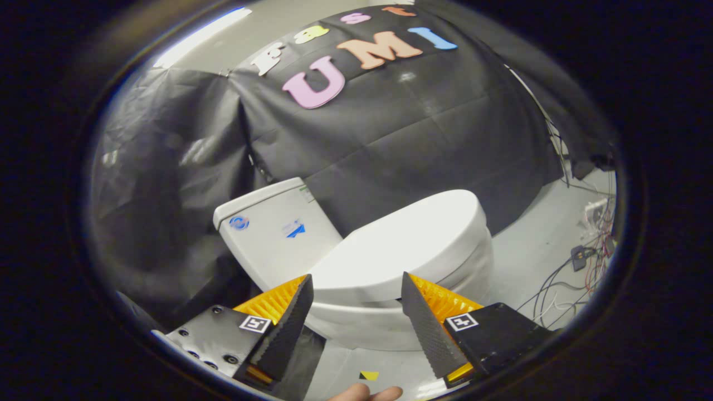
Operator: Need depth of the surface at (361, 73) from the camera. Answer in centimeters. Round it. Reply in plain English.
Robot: The surface at (361, 73) is at a depth of 62 cm.
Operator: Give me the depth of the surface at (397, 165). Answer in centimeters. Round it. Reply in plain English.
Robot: The distance between the lens and the surface at (397, 165) is 72 cm.
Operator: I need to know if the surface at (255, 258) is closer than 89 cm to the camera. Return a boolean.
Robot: true
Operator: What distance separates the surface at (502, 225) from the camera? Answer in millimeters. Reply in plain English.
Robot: The distance from the camera to the surface at (502, 225) is 703 mm.
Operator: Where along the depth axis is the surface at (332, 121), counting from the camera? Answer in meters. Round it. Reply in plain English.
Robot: The surface at (332, 121) has a depth from the camera of 0.72 m.
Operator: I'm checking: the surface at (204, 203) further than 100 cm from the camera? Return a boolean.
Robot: false
